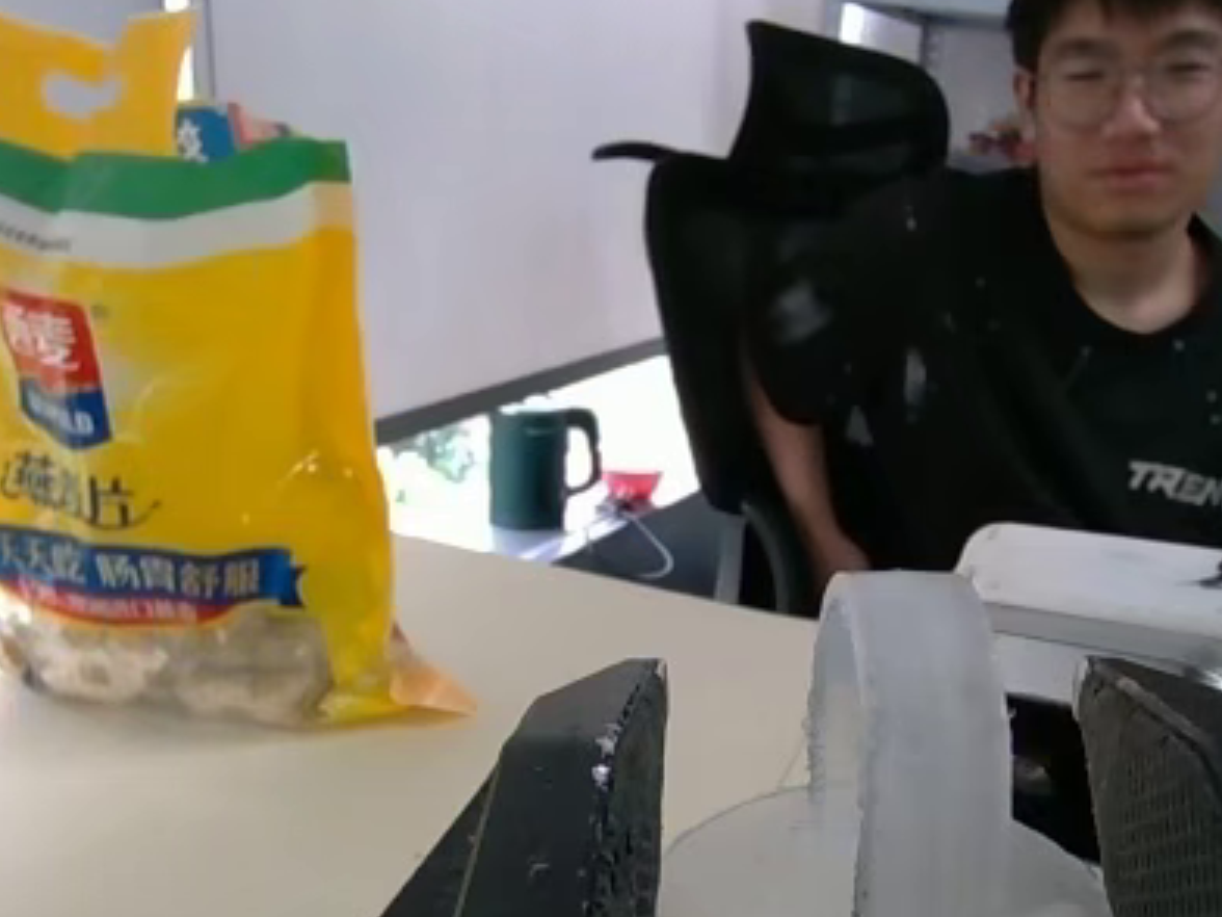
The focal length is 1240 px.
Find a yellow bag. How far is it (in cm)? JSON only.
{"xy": [113, 419], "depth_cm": 46.2}
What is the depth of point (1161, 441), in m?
0.98
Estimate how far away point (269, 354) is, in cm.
47.8
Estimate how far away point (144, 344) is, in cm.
45.3
